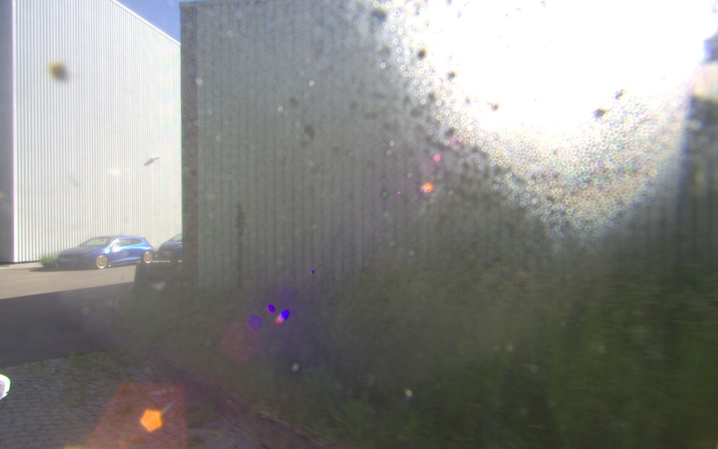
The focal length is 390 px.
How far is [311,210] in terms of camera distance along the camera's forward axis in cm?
685

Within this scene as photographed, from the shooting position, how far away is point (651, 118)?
559 centimetres

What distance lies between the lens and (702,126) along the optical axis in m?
5.43

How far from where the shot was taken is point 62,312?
7222 mm

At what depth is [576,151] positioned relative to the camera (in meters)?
5.80

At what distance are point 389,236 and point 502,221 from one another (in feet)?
5.87

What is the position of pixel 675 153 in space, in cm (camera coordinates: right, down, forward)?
(443, -96, 550)

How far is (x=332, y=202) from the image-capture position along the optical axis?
678 cm

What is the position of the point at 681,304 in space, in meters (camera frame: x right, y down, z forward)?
(2.58, 0.62, 3.13)

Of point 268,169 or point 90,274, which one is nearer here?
point 268,169

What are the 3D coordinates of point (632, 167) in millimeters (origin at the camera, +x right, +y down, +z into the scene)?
(3923, -784, 5627)

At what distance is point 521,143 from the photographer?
19.7 ft

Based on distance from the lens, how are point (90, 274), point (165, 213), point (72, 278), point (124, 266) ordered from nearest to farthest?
point (72, 278)
point (90, 274)
point (124, 266)
point (165, 213)

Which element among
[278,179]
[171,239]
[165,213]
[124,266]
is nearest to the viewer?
[278,179]

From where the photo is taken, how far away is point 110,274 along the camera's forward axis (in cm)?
1422

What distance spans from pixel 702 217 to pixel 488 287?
381cm

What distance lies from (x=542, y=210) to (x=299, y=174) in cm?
403

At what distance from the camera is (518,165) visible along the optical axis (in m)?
6.02

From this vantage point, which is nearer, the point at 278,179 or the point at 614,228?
the point at 614,228

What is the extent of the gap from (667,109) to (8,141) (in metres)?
23.9

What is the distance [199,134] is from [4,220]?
1681 centimetres

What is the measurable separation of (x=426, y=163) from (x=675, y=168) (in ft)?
11.4

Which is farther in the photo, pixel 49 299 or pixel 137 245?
pixel 137 245
